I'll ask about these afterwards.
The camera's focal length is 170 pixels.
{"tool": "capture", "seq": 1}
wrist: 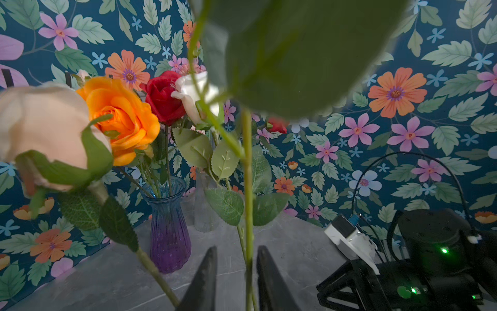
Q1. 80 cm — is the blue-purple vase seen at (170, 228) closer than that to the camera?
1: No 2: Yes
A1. 2: Yes

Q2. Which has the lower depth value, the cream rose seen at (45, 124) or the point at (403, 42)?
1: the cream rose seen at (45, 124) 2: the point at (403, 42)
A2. 1: the cream rose seen at (45, 124)

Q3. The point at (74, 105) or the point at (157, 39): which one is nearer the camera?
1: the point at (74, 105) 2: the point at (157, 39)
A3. 1: the point at (74, 105)

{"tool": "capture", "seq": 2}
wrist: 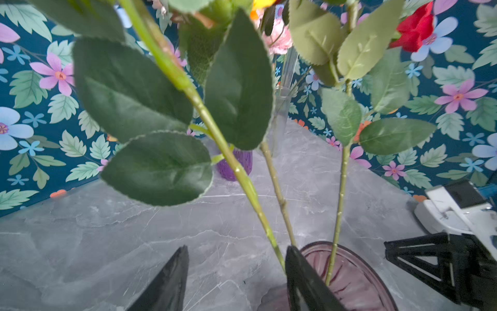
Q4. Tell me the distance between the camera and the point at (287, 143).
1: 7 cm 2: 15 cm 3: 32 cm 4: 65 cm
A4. 4: 65 cm

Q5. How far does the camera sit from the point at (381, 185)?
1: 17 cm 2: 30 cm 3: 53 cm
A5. 3: 53 cm

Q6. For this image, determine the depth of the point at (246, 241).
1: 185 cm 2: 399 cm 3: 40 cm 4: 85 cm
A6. 3: 40 cm

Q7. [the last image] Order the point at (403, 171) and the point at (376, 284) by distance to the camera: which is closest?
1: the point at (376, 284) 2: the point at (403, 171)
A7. 1: the point at (376, 284)

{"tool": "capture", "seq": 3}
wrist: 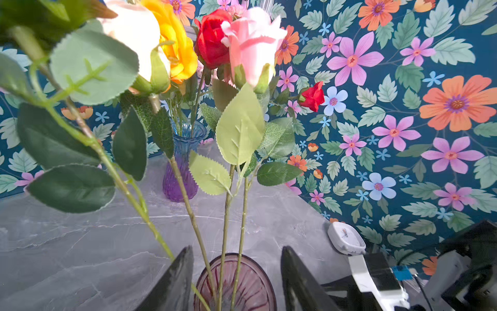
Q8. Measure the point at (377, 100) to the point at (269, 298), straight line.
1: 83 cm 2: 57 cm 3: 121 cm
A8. 2: 57 cm

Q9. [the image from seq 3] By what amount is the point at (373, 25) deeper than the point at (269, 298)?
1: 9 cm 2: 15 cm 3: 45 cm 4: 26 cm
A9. 4: 26 cm

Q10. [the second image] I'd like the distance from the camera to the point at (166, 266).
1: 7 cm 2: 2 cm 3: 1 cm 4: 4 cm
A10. 1: 7 cm

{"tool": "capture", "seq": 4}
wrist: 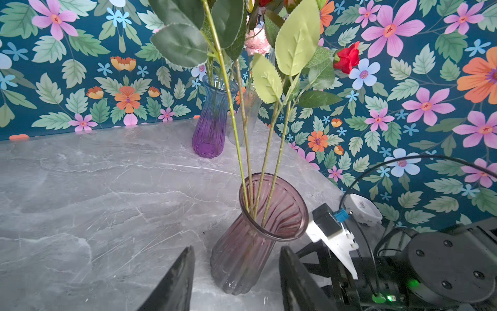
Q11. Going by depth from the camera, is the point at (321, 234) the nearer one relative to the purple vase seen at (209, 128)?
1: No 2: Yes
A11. 2: Yes

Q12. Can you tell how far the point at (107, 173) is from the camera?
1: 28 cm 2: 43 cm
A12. 2: 43 cm

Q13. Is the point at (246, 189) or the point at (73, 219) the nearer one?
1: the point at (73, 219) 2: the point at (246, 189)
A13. 2: the point at (246, 189)

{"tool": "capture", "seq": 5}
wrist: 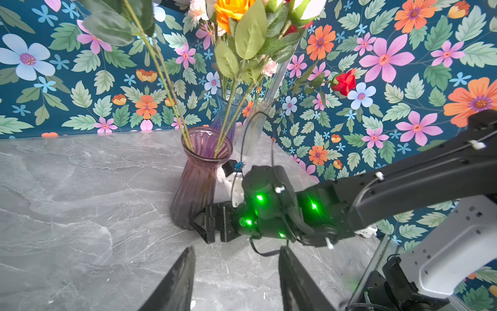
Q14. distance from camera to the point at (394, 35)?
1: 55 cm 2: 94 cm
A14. 1: 55 cm

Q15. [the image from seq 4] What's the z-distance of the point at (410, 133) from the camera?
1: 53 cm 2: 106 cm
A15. 1: 53 cm

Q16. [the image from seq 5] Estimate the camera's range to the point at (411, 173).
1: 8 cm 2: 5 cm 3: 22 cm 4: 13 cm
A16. 3: 22 cm

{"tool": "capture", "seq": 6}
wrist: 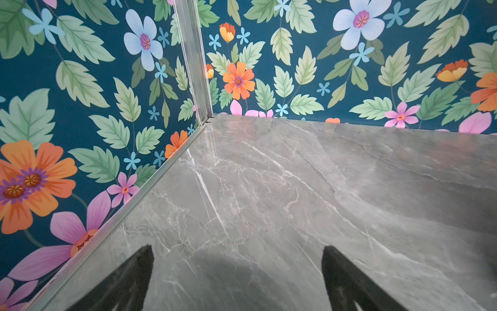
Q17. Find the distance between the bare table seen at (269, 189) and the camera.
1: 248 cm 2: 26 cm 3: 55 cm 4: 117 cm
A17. 2: 26 cm

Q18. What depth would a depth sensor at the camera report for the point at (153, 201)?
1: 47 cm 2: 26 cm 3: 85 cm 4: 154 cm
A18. 2: 26 cm

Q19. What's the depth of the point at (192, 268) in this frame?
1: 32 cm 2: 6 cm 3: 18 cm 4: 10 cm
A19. 3: 18 cm

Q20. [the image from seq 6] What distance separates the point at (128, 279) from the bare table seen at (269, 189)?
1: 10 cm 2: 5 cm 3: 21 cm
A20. 3: 21 cm

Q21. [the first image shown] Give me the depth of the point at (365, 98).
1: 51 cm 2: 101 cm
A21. 1: 51 cm

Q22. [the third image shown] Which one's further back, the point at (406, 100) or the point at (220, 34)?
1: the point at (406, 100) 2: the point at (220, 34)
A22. 1: the point at (406, 100)

